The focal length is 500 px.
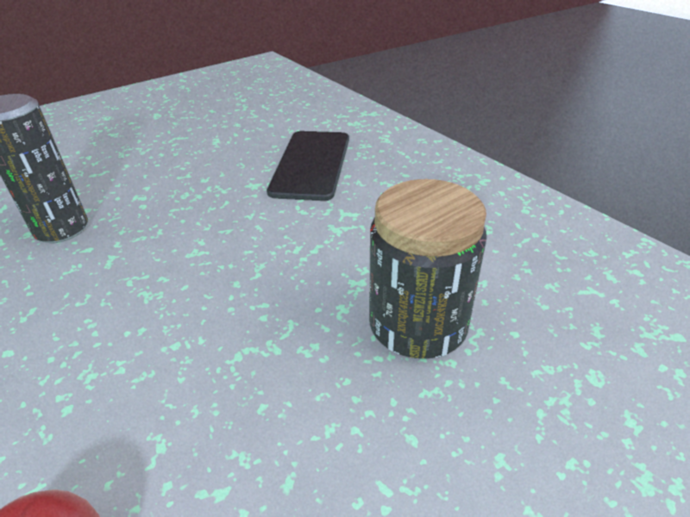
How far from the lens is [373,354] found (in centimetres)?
37.6

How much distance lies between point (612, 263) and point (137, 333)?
417 mm

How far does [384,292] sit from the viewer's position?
0.341 metres

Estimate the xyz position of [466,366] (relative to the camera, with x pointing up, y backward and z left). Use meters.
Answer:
(-0.080, -0.365, -0.089)

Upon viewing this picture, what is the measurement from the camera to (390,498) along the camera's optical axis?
29.3 cm

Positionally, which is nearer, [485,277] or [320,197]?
[485,277]

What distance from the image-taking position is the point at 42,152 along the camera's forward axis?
0.442 meters

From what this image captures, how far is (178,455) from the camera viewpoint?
1.039 ft

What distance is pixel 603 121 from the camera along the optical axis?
249.6 centimetres

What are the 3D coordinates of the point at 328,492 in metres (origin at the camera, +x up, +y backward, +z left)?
(-0.140, -0.296, 0.010)

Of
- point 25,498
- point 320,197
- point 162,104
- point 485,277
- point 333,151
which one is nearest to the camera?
point 25,498

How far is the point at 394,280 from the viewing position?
326 millimetres

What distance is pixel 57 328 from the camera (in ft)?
1.326

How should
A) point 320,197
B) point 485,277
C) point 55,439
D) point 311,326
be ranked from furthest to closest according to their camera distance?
1. point 320,197
2. point 485,277
3. point 311,326
4. point 55,439

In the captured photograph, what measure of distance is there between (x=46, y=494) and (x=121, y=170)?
0.438 meters

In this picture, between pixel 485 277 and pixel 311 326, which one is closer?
pixel 311 326

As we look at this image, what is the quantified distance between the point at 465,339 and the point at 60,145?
589 mm

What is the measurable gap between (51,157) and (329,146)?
305 millimetres

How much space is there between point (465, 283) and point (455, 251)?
31 millimetres

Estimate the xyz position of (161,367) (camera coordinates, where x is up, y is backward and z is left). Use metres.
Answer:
(-0.082, -0.371, 0.137)

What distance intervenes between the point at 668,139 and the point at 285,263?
250.8cm

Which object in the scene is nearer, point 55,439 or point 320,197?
point 55,439

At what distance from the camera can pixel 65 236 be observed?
19.26 inches
